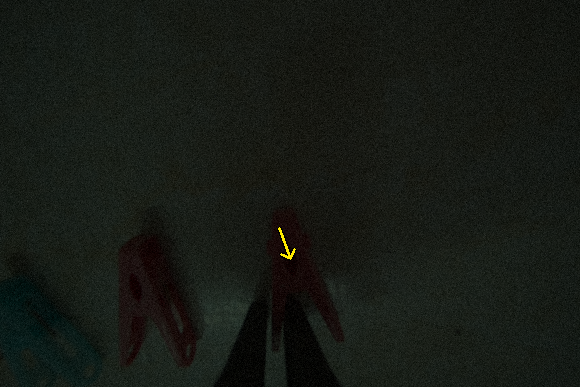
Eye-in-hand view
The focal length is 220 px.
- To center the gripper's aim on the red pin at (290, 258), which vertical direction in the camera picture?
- up
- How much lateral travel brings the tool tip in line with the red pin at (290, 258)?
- right by 0.7 cm
